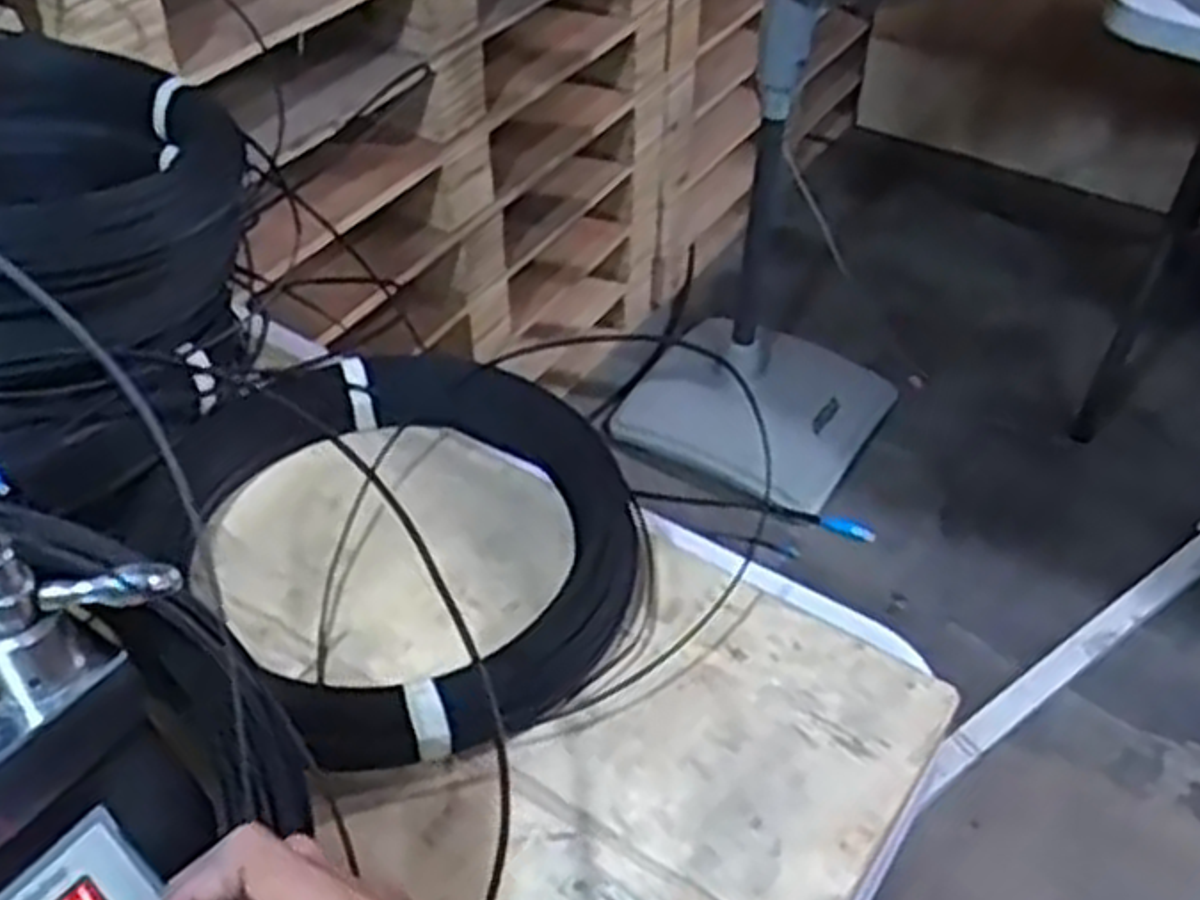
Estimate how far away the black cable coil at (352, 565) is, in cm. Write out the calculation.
Edge pixels: (267, 375), (563, 703)
True span ~ 28.0 cm
Apparent span = sqrt((563 - 267)**2 + (703 - 375)**2) = 442 px
Focal length ~ 1240 px
Depth = focal length * true span / apparent span = 1240 * 28.0 / 442 = 78.6 cm
